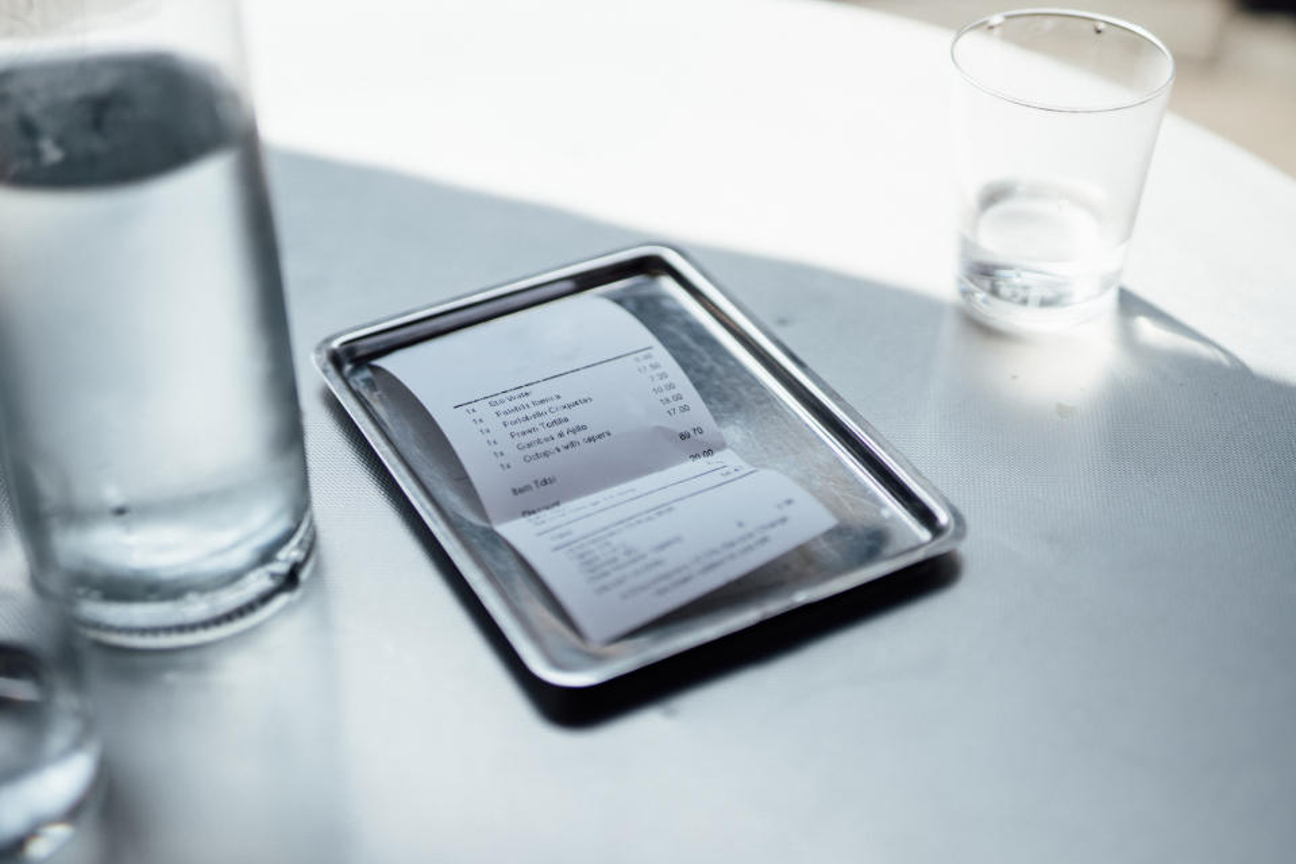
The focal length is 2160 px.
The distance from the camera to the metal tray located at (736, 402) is 69.2 cm.
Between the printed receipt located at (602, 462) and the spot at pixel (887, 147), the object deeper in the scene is the spot at pixel (887, 147).
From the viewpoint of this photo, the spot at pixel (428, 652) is 61.3 cm away.
